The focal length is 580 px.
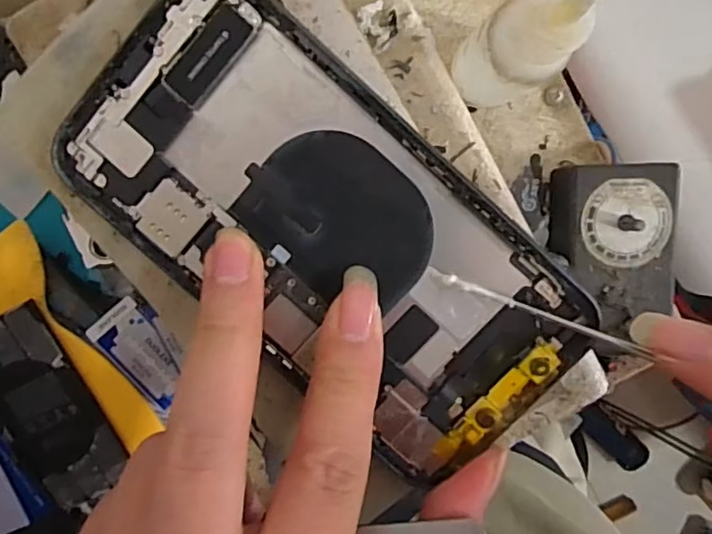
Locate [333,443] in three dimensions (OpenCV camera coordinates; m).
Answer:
(-0.006, 0.045, 0.149)

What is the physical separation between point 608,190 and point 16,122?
24.0 cm

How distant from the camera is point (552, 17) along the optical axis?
199 millimetres

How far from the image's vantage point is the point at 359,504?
15.1 centimetres

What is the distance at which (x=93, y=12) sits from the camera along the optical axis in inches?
6.22

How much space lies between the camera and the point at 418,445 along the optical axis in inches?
6.79

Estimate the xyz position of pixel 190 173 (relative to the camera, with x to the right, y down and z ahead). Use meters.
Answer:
(-0.047, -0.026, 0.164)

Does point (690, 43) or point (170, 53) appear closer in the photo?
point (170, 53)

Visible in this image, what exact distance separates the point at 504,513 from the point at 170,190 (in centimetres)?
28.0

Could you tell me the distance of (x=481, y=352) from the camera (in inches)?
6.83

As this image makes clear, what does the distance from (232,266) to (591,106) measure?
0.789m

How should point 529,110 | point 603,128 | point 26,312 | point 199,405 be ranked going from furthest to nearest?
point 603,128 > point 529,110 > point 26,312 > point 199,405

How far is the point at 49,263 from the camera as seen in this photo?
264 mm

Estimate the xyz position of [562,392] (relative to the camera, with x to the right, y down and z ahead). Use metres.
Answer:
(0.081, 0.050, 0.237)

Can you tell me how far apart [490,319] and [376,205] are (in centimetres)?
4.7

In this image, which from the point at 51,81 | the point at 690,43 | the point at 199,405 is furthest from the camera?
the point at 690,43

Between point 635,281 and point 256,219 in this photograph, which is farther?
point 635,281

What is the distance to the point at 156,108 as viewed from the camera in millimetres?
157

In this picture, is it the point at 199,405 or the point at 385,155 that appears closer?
the point at 199,405

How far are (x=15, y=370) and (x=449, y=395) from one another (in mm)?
205

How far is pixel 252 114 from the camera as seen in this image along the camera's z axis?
16.2 centimetres

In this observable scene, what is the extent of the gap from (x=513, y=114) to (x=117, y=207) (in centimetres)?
20.9

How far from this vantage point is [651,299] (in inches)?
11.03
